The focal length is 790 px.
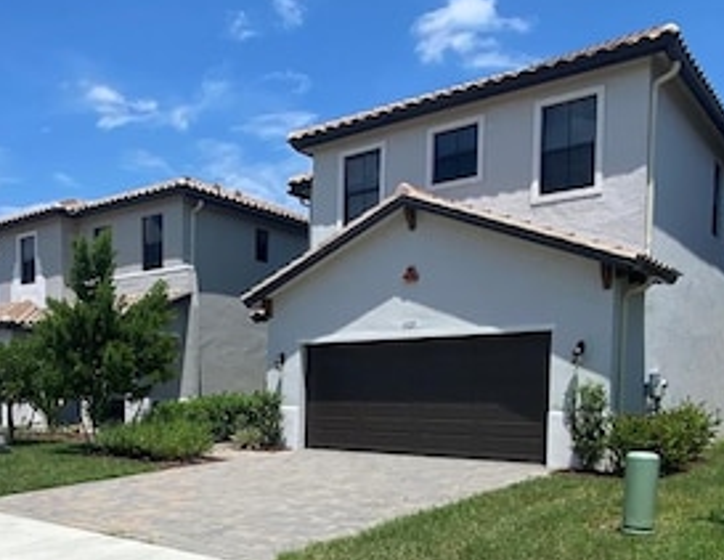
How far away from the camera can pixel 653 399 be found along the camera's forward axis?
16.4m

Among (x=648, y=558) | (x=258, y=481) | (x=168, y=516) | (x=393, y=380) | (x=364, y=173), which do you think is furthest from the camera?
(x=364, y=173)

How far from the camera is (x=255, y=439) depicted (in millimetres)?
17360

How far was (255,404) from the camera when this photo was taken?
58.4ft

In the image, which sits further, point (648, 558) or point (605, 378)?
point (605, 378)

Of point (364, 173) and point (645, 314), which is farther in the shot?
point (364, 173)

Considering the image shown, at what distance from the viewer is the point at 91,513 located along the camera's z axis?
936cm

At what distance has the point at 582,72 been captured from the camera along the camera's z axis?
668 inches

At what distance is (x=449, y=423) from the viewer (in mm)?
15893

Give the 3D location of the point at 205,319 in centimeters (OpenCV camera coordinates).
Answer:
(-436, 109, 2176)

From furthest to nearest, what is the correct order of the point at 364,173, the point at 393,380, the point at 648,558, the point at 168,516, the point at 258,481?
the point at 364,173 → the point at 393,380 → the point at 258,481 → the point at 168,516 → the point at 648,558

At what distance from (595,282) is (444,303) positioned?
2.63m

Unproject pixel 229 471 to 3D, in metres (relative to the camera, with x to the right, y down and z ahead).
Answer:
(-2.35, 3.40, 13.73)

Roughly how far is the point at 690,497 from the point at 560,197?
282 inches

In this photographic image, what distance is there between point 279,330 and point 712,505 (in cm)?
950

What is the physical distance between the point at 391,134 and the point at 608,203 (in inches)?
198

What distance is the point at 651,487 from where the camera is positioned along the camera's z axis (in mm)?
8863

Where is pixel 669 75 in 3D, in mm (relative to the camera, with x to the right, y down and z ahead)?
(5194, -3448, 16563)

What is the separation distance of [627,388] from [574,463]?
1.82 m

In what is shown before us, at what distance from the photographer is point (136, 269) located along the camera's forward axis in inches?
888

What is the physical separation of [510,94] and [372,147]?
3.21 m

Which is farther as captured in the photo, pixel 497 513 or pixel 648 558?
pixel 497 513

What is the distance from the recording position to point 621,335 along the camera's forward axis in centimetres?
1499
